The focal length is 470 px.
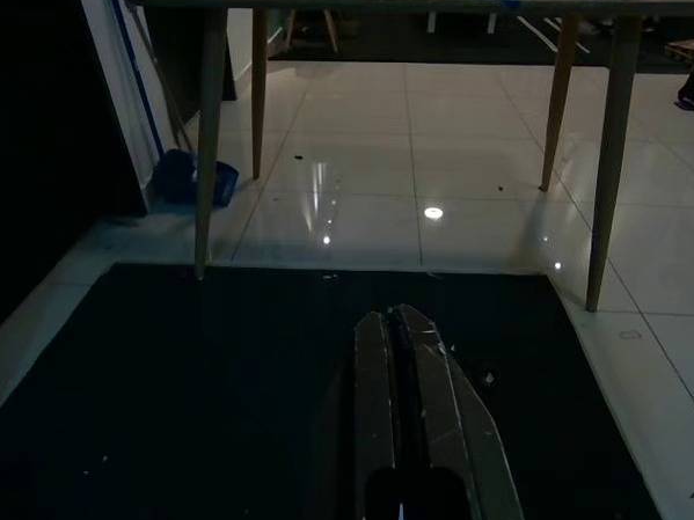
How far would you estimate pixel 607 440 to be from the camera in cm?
93.7

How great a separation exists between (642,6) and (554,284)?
2.366 ft

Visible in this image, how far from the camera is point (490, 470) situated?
0.069 m

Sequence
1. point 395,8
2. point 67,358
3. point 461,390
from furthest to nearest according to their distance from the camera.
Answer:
point 67,358
point 395,8
point 461,390

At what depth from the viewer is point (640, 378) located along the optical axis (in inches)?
41.88

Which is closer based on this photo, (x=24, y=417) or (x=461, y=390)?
(x=461, y=390)

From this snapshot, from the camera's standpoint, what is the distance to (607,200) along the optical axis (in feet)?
3.579

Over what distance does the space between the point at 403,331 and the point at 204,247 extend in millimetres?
1287

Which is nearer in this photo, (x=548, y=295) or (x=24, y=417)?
(x=24, y=417)

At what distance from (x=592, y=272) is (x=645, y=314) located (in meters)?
0.201

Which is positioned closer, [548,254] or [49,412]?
[49,412]

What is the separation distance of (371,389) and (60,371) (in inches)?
48.80

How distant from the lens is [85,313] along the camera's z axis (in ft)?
4.105

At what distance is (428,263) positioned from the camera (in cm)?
141.1

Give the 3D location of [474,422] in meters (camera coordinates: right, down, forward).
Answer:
(0.019, 0.024, 0.068)

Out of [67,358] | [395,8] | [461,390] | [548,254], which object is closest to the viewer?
[461,390]

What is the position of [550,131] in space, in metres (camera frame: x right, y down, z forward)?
(0.680, -0.429, 1.561)

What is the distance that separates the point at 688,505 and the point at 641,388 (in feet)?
0.844

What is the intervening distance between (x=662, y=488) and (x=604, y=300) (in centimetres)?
52.5

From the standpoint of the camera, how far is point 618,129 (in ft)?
3.300

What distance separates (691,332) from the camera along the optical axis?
1177 millimetres

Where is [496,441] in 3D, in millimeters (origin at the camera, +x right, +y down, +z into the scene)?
(23, 28, 71)

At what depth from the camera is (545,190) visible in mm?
1738
